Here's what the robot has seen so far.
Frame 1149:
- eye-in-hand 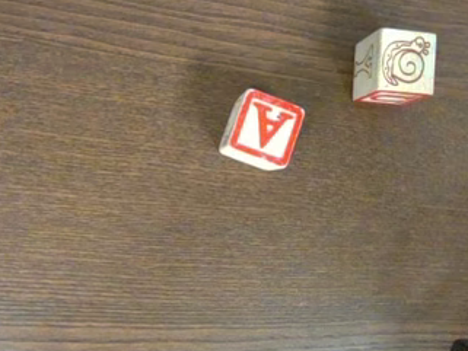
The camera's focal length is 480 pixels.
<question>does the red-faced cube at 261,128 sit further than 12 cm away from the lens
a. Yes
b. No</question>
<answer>a</answer>
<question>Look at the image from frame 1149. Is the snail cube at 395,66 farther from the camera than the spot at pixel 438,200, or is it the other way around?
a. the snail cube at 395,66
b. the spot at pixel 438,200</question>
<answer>b</answer>
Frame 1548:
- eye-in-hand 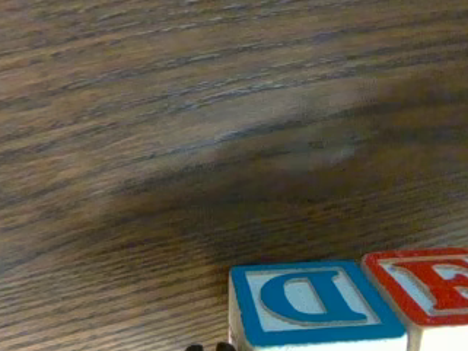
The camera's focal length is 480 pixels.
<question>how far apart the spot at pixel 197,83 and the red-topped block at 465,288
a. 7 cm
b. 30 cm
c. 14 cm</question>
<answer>a</answer>
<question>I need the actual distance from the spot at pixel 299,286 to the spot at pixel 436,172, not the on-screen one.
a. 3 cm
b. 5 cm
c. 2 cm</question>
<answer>b</answer>
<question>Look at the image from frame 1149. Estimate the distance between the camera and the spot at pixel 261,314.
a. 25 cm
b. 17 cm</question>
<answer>a</answer>
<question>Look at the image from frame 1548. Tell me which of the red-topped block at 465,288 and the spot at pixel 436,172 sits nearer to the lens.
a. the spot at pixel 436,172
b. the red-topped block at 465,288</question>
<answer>b</answer>
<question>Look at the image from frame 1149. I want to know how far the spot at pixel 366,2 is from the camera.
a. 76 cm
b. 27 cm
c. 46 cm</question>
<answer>b</answer>
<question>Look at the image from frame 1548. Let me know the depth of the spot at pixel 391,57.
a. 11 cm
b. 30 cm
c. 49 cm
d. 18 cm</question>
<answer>a</answer>
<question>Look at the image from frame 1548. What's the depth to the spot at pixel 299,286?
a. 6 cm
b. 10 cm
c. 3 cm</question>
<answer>b</answer>
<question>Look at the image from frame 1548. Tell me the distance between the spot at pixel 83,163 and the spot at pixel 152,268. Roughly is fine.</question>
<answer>3 cm</answer>
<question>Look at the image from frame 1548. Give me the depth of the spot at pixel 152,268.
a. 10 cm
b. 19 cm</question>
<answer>a</answer>
